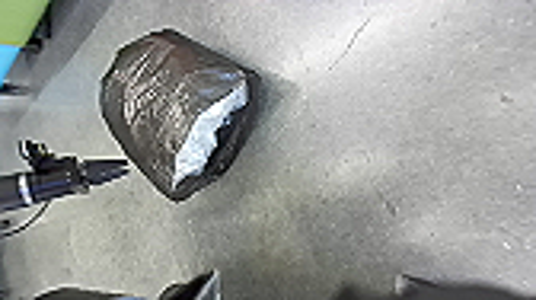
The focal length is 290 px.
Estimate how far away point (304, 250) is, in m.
0.578
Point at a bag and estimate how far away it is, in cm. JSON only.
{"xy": [170, 103], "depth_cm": 50.0}
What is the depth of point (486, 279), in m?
0.408
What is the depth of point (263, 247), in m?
0.640
